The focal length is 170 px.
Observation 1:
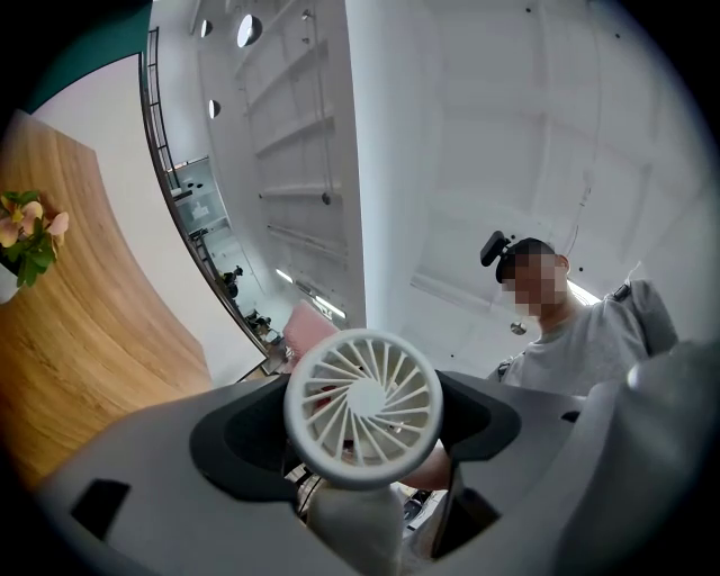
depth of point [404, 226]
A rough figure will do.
2.1 m
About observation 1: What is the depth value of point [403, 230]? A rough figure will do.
2.1 m
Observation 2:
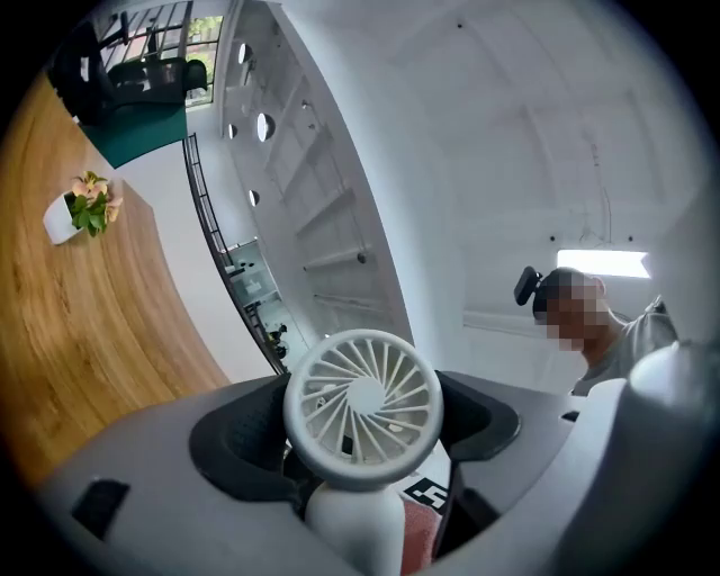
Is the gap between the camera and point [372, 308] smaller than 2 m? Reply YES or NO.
NO
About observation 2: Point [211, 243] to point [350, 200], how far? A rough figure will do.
3.2 m
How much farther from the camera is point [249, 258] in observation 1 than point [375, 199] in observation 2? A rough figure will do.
4.1 m
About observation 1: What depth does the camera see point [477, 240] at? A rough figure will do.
2.1 m
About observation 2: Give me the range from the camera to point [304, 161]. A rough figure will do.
3.7 m
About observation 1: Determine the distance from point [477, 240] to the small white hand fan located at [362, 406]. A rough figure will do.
2.8 m
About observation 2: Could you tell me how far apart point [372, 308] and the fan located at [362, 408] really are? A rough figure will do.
4.3 m
